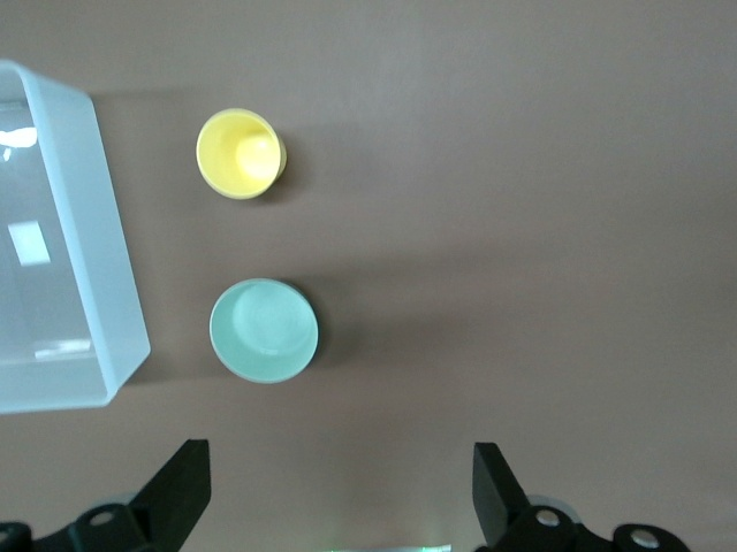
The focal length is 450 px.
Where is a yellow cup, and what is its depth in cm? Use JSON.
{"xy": [242, 154], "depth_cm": 48.4}
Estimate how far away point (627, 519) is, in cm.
60.5
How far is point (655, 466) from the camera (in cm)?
58.3
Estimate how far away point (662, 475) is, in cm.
58.7
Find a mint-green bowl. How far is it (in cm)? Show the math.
Location: (265, 332)
Edge pixels: (210, 330), (318, 330)
Apparent span = 318 - 210 = 108 px
Physical span: about 12.3 cm
Distance = focal length * physical span / apparent span = 450 * 12.3 / 108 = 51.2 cm
